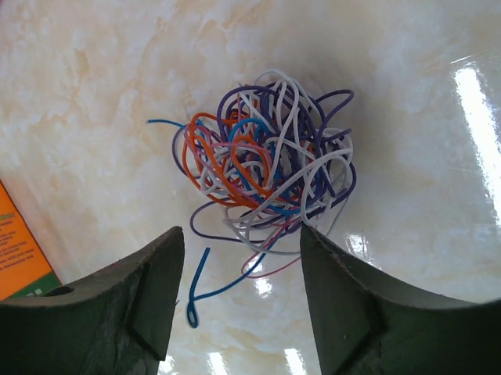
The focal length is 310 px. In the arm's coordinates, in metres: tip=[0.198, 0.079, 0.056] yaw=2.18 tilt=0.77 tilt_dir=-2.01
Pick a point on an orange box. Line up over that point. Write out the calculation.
Orange box: at (27, 273)
Where the gripper would land: (265, 215)
Offset right in the picture ~ -0.240 m
Offset up in the picture ~ -0.091 m
Picture right, in the arm's axes = (cos(yaw), sin(yaw)) = (cos(2.18), sin(2.18)) = (-0.572, 0.820)
Picture up, in the arm's axes = (-sin(yaw), cos(yaw)) = (-0.820, -0.572)
Move = offset right * picture right + offset up * picture up = -0.240 * (-0.572, 0.820) + (-0.091) * (-0.820, -0.572) = (0.212, -0.145) m
Goal = tip + move = (0.198, 0.079) + (0.212, -0.145) = (0.410, -0.066) m
Distance to move = sqrt(0.212**2 + (-0.145)**2) = 0.257 m
Lined up before the move (within 0.02 m)? 0.257 >= 0.02, so no
